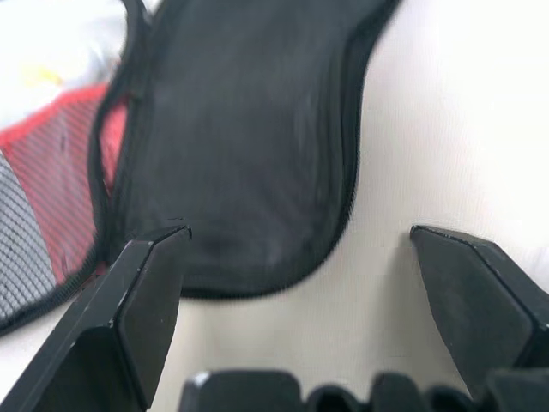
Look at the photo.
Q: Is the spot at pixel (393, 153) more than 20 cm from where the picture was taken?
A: nope
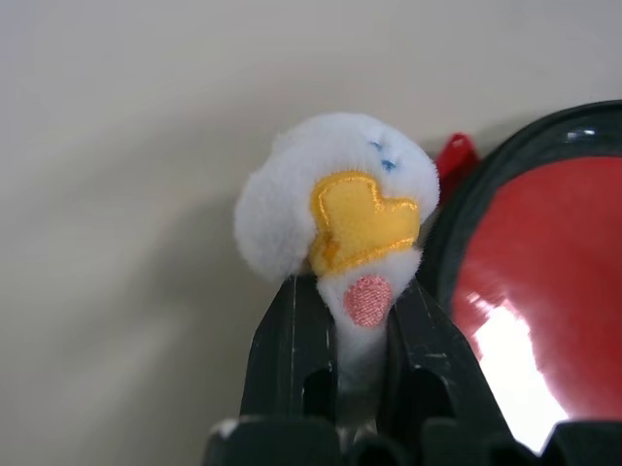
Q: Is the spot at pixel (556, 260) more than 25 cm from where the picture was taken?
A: nope
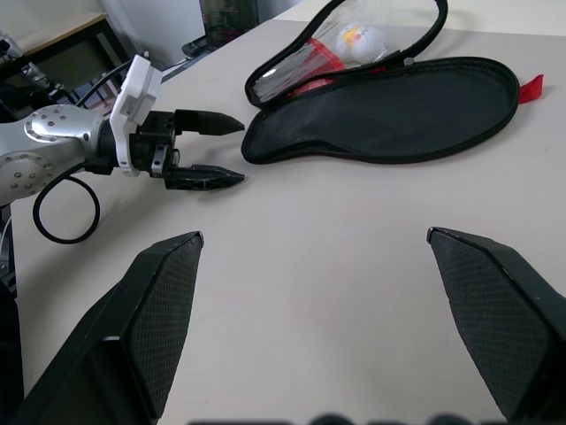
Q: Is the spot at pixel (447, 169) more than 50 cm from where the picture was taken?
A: nope
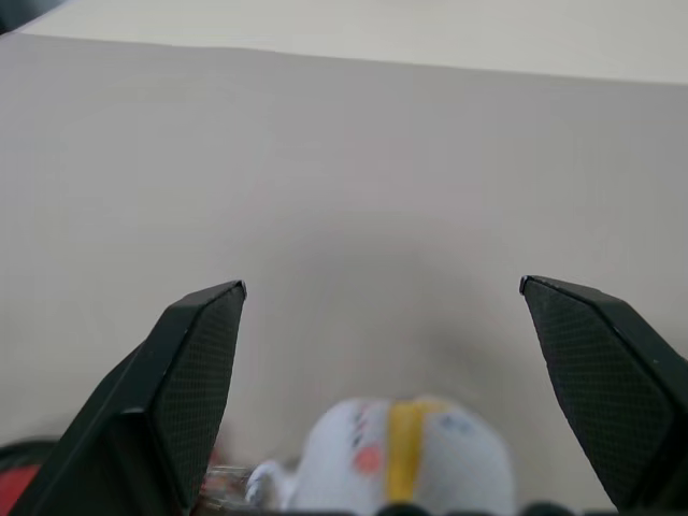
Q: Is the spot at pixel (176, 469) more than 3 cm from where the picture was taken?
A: yep
